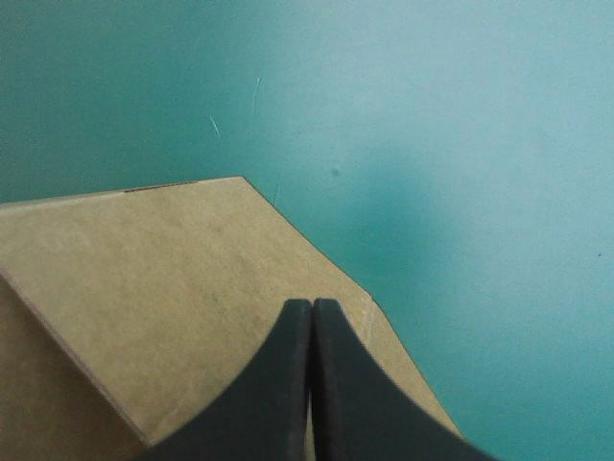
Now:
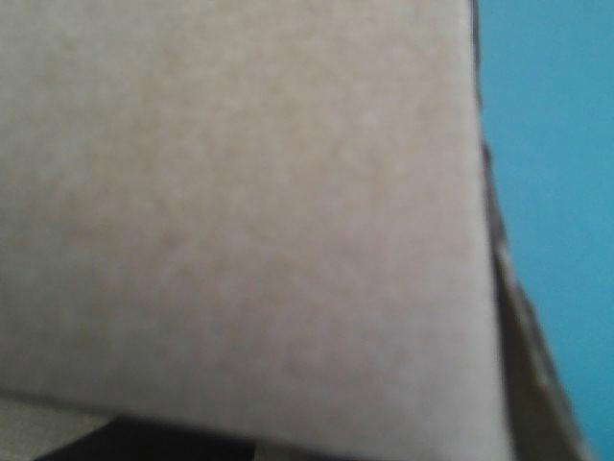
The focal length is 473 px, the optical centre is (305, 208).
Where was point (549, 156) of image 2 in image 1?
[400, 114]
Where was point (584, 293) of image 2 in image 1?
[472, 245]
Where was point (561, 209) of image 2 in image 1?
[427, 166]
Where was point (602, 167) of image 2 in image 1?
[458, 111]
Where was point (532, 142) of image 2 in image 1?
[381, 105]
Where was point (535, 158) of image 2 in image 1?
[388, 121]
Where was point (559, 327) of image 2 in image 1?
[455, 285]
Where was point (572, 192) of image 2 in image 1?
[433, 145]
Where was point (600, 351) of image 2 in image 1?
[504, 301]
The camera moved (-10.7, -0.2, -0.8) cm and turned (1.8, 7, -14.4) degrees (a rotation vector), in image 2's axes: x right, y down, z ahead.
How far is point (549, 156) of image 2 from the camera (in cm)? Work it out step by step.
Same point in image 1: (400, 114)
Lens distortion: small
With the camera's turn undone = (400, 114) rotated by (-1.8, -7, 14.4) degrees = (359, 150)
Shift in x = 359 − 549 = -190 px
Pixels from centre = 359 − 305 = 54 px
Depth = (focal length × move right − pixels from centre × move ahead) / shift = (473 × (-10.7) − 54 × (-0.8)) / (-190) = (-5061.1 − (-43.2)) / (-190) = -5017.9 / (-190) = 26.4 cm
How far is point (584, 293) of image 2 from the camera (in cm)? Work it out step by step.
Same point in image 1: (472, 245)
Lens distortion: small
With the camera's turn undone = (472, 245) rotated by (-1.8, -7, 14.4) degrees = (395, 291)
Shift in x = 395 − 584 = -189 px
Pixels from centre = 395 − 305 = 90 px
Depth = (focal length × move right − pixels from centre × move ahead) / shift = (473 × (-10.7) − 90 × (-0.8)) / (-189) = (-5061.1 − (-72)) / (-189) = -4989.1 / (-189) = 26.4 cm
